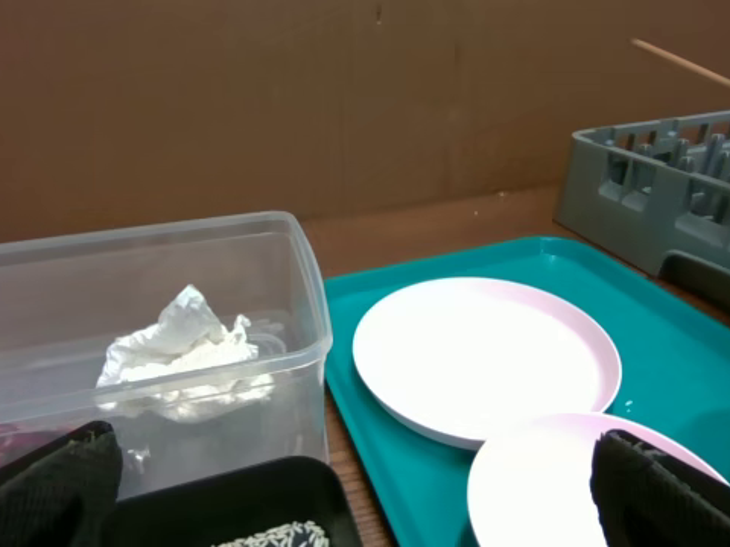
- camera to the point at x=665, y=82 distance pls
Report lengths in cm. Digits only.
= 68.7
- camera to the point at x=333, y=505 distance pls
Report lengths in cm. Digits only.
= 24.1
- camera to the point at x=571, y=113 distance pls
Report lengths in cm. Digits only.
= 66.3
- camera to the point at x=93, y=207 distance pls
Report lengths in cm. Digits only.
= 53.8
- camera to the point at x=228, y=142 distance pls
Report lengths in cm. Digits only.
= 54.8
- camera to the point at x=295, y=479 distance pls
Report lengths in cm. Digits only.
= 24.5
